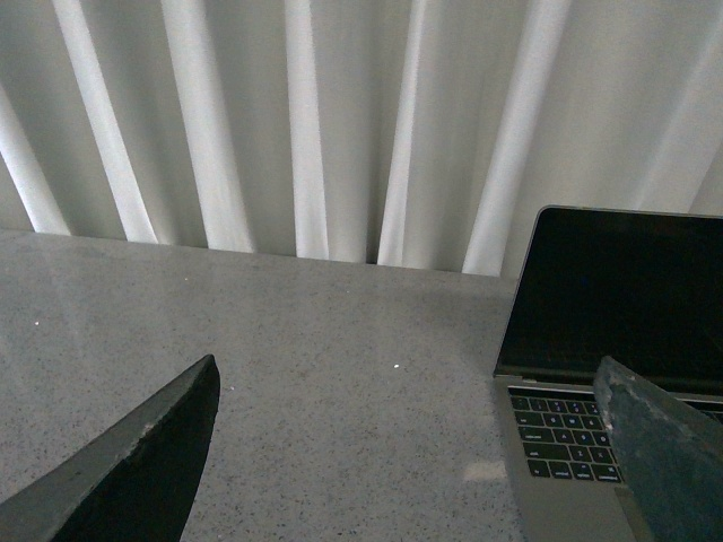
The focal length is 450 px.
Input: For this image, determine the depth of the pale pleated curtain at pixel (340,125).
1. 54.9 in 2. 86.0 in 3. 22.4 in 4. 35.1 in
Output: 3. 22.4 in
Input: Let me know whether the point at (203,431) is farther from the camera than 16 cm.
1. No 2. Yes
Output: 1. No
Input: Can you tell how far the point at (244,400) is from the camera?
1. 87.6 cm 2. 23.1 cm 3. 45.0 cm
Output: 3. 45.0 cm
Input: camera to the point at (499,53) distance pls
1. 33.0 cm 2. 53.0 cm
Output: 2. 53.0 cm
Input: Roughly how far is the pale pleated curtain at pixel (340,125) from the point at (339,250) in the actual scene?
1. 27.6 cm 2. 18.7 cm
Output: 2. 18.7 cm
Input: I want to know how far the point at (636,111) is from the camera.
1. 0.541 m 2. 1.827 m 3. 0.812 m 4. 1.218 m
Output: 1. 0.541 m
